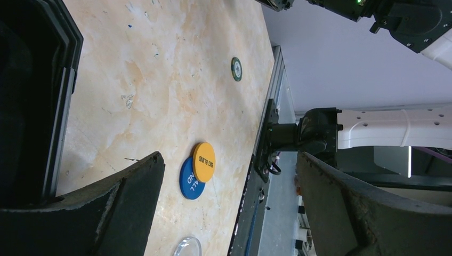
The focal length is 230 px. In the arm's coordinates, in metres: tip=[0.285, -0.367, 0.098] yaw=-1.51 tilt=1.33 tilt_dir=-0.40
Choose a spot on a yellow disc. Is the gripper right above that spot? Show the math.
Yellow disc: pixel (204, 153)
Spot straight below the gripper: (136, 160)
Gap right in the picture ≈ 0.096 m
Gap up in the picture ≈ 0.013 m
Picture right, in the arm's axes = (cos(yaw), sin(yaw)) = (cos(-1.51), sin(-1.51)) = (0.061, -0.998)
Picture up, in the arm's axes = (-sin(yaw), cos(yaw)) = (0.998, 0.061)
Move = gap right × picture right + gap up × picture up = 0.096 × (0.061, -0.998) + 0.013 × (0.998, 0.061) = (0.019, -0.095) m
New position = tip + move = (0.285, -0.367) + (0.019, -0.095) = (0.304, -0.462) m
Length of the move = √(0.019² + (-0.095)²) = 0.097 m
Lined up (within 0.02 m)? 0.097 ≥ 0.02, so no
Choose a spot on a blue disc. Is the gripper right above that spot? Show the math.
Blue disc: pixel (192, 186)
Spot straight below the gripper: (136, 160)
Gap right in the picture ≈ 0.078 m
Gap up in the picture ≈ -0.025 m
Picture right, in the arm's axes = (cos(yaw), sin(yaw)) = (cos(-1.51), sin(-1.51)) = (0.061, -0.998)
Picture up, in the arm's axes = (-sin(yaw), cos(yaw)) = (0.998, 0.061)
Move = gap right × picture right + gap up × picture up = 0.078 × (0.061, -0.998) + (-0.025) × (0.998, 0.061) = (-0.020, -0.079) m
New position = tip + move = (0.285, -0.367) + (-0.020, -0.079) = (0.265, -0.446) m
Length of the move = √((-0.020)² + (-0.079)²) = 0.081 m
Lined up (within 0.02 m)? 0.081 ≥ 0.02, so no
